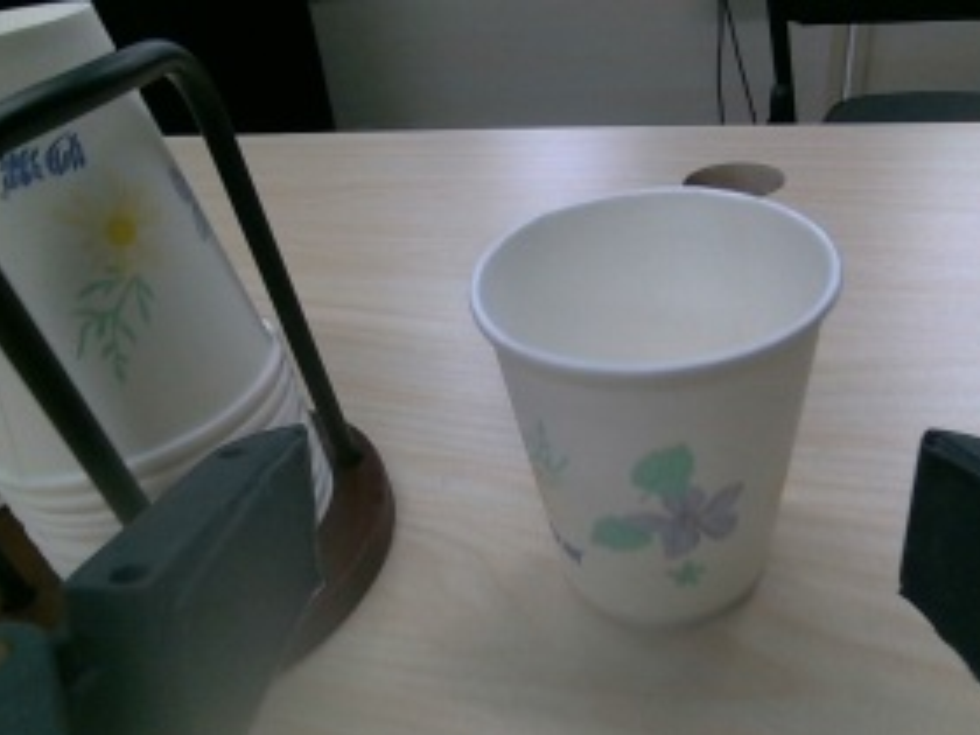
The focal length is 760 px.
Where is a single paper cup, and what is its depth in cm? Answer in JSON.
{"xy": [656, 397], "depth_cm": 12.5}
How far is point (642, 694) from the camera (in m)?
0.16
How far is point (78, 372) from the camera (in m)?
0.15
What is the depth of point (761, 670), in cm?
16.5
